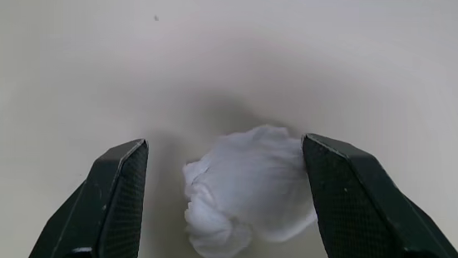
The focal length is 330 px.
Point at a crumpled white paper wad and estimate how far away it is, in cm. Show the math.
Position in the image: (253, 188)
Opposite edges: (230, 135), (257, 235)
Span in pixels = sqrt((257 - 230)^2 + (235 - 135)^2) = 104 px
True span ≈ 3.2 cm
Depth = focal length * true span / span in pixels = 330 * 3.2 / 104 = 10.2 cm
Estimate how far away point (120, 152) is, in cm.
8.1
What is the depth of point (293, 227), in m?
0.097
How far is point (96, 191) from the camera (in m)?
0.067
